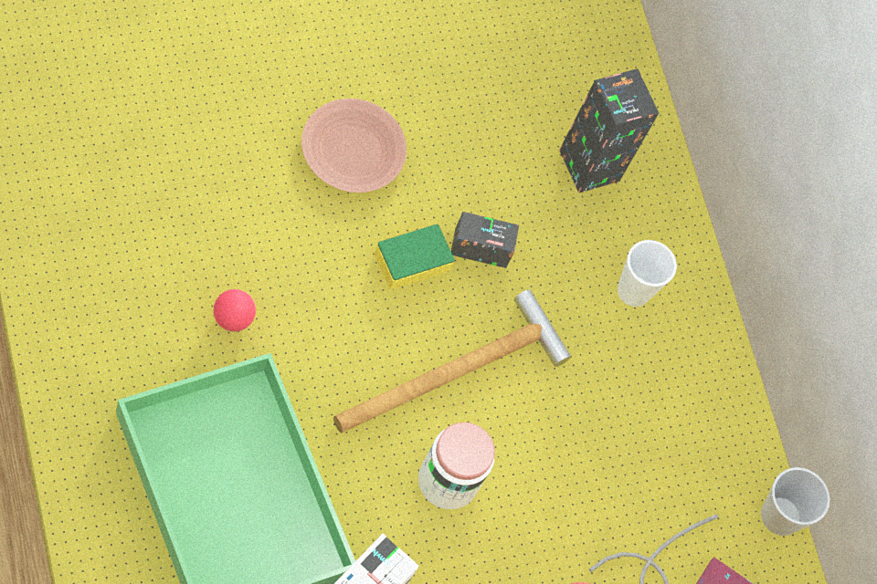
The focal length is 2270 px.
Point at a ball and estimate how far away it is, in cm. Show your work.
Pixel: (234, 310)
Opposite edges: (219, 295), (249, 324)
Apparent span = √((249 - 219)² + (324 - 295)²) = 42 px
Physical span ≈ 5.4 cm
Distance = focal length × physical span / apparent span = 2270 × 5.4 / 42 = 291.9 cm
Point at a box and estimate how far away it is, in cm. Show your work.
Pixel: (484, 239)
Opposite edges: (454, 232), (514, 247)
Apparent span = √((514 - 454)² + (247 - 232)²) = 62 px
Physical span ≈ 8.5 cm
Distance = focal length × physical span / apparent span = 2270 × 8.5 / 62 = 311.2 cm
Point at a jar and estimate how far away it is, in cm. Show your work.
Pixel: (457, 465)
Opposite edges: (429, 450), (483, 480)
Apparent span = √((483 - 429)² + (480 - 450)²) = 62 px
Physical span ≈ 7.9 cm
Distance = focal length × physical span / apparent span = 2270 × 7.9 / 62 = 289.2 cm
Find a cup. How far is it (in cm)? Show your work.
Pixel: (645, 272)
Opposite edges: (619, 295), (667, 247)
Apparent span = √((667 - 619)² + (295 - 247)²) = 68 px
Physical span ≈ 9.6 cm
Distance = focal length × physical span / apparent span = 2270 × 9.6 / 68 = 320.5 cm
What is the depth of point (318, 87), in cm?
321.7
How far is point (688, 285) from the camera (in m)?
3.200
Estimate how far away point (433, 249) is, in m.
3.105
